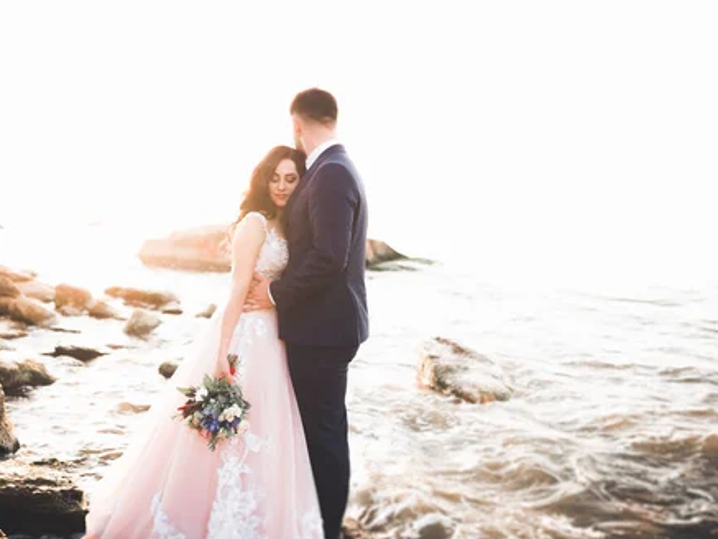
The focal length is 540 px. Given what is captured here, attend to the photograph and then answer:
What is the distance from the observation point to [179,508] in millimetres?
3382

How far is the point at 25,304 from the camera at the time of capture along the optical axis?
1205 cm

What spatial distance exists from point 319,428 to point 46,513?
2.36 metres

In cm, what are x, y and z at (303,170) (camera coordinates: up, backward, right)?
(69, -377, -40)

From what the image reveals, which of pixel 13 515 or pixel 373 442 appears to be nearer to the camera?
pixel 13 515

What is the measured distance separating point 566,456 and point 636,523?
1.48 metres

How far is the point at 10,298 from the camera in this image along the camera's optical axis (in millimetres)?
12486

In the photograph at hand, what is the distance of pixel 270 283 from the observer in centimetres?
369

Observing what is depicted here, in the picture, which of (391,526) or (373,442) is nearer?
(391,526)

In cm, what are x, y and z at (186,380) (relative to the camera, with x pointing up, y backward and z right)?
(-79, -376, -124)

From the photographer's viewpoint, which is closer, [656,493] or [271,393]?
[271,393]

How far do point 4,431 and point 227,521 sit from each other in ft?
12.1

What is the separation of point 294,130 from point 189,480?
2.45 meters

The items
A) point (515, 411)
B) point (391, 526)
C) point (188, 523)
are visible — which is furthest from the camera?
point (515, 411)

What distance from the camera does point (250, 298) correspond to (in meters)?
3.72

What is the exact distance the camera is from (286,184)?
375 centimetres

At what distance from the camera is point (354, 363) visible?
10444 millimetres

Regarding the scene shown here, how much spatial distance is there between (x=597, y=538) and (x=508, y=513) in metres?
0.75

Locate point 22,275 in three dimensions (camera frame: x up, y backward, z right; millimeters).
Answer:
(-186, -17115, -11246)

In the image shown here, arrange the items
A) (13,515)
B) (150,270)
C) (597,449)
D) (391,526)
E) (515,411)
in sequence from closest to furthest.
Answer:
(13,515)
(391,526)
(597,449)
(515,411)
(150,270)

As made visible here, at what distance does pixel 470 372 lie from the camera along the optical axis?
351 inches

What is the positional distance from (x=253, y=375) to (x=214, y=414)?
438mm

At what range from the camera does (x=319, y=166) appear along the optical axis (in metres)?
3.40
